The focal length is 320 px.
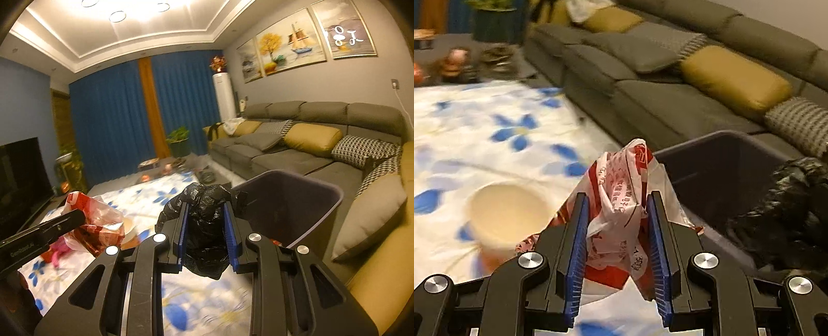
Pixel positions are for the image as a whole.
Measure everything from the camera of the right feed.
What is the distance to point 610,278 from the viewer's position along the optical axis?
12.1 centimetres

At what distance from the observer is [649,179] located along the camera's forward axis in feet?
0.406

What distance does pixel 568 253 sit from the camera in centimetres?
8.3

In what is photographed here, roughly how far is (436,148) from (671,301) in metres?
0.398

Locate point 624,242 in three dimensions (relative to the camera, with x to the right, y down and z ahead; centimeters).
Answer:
(0.1, 2.7, 11.1)

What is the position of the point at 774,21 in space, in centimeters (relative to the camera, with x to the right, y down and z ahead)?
(101.6, -92.2, 170.3)

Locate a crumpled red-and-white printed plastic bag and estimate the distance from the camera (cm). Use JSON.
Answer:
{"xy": [623, 209], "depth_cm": 10.7}

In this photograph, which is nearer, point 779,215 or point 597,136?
point 779,215

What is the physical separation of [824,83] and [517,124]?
1.612 m

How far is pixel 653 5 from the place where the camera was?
2.257 m

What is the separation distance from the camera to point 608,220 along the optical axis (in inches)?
4.27

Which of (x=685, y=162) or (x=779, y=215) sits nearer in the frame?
(x=779, y=215)

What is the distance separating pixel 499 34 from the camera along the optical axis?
3.738 ft

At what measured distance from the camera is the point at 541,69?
7.667ft

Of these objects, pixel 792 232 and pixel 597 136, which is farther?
pixel 597 136

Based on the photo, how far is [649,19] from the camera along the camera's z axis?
233.3 centimetres

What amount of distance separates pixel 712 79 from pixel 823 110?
642 mm

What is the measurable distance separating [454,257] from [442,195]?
0.293ft

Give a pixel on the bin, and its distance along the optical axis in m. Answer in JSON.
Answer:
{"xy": [715, 169], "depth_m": 0.499}
